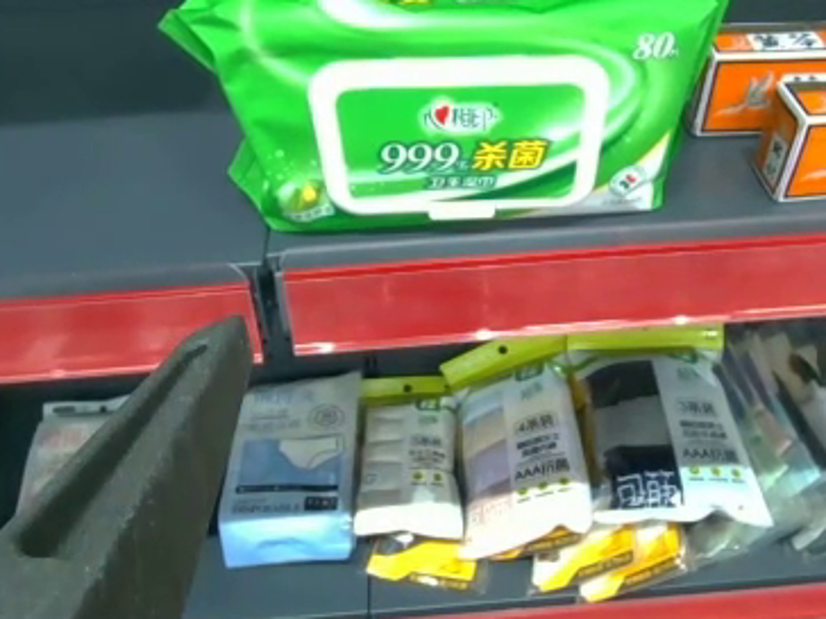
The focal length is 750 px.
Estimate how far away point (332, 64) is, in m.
0.274
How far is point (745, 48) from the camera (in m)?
0.370
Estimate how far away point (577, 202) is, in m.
0.331
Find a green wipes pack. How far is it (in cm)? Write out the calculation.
Pixel: (454, 85)
Edges: (225, 95), (690, 95)
Size in the image = 690 - 225 = 465 px
True size ≈ 18.4 cm
Distance from the camera = focal length * true size / size in the image = 750 * 18.4 / 465 = 29.7 cm
